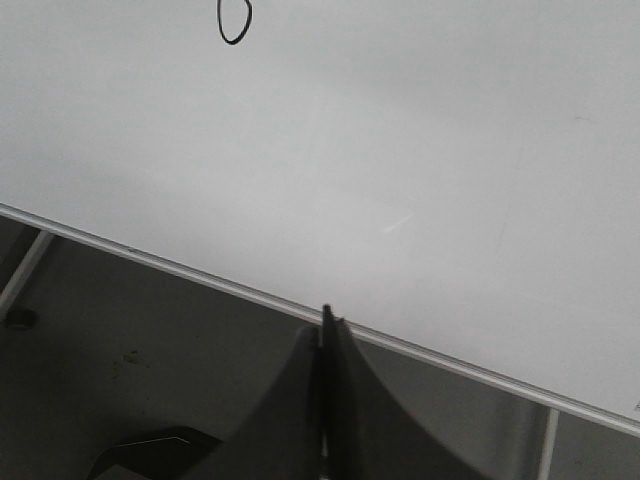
- pixel of the whiteboard: (400,150)
- distance the spot at pixel (387,173) to the spot at pixel (383,237): 6cm.
- the spot at pixel (442,17)–the dark grey floor at pixel (181,341) distance: 108cm.
- thin metal edge strip (x, y): (201,275)
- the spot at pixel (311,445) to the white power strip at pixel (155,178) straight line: White power strip not found.
- the spot at pixel (134,328) or the spot at pixel (585,368) in front: The spot at pixel (585,368).
